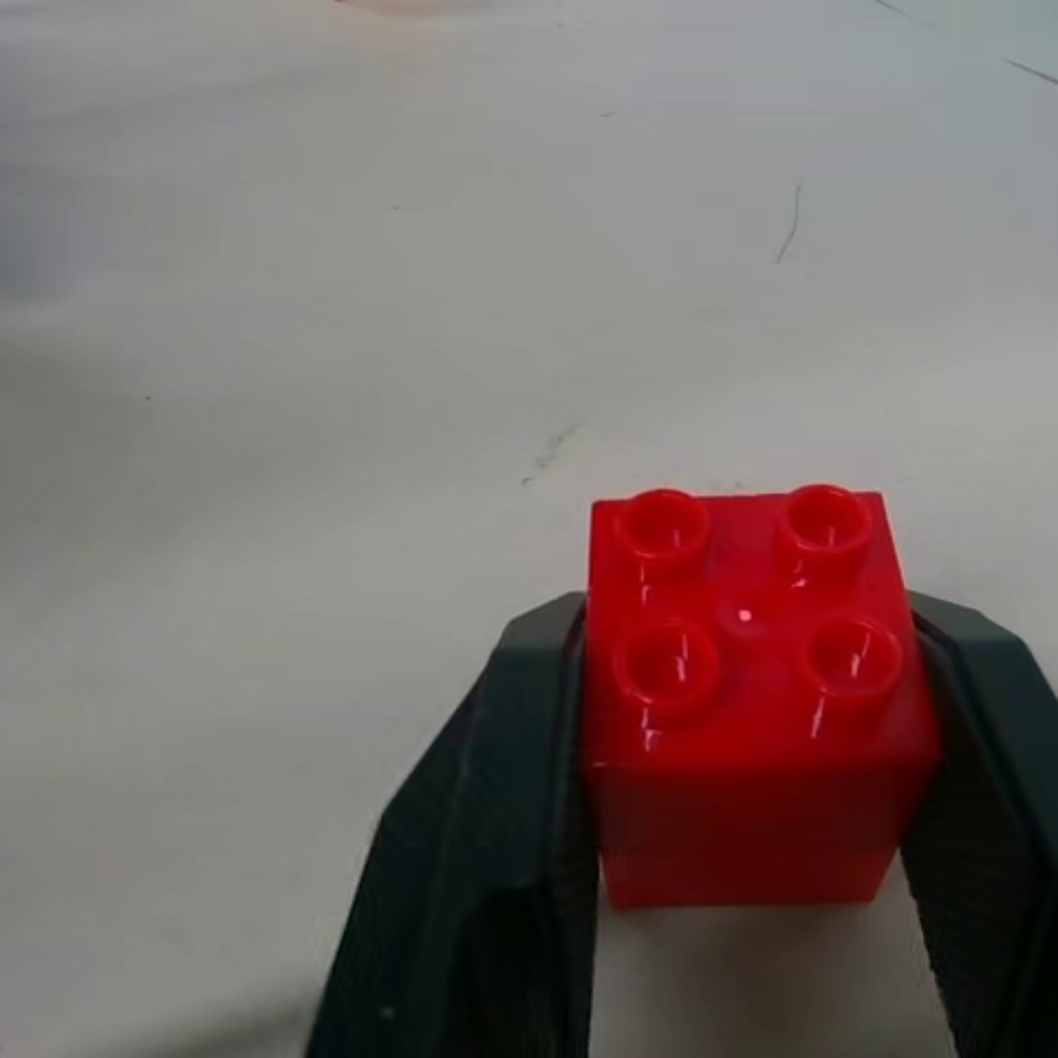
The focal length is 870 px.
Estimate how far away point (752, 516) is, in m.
0.087
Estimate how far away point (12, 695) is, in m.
0.116
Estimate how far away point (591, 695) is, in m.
0.074
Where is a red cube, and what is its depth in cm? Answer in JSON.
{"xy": [763, 750], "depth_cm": 6.9}
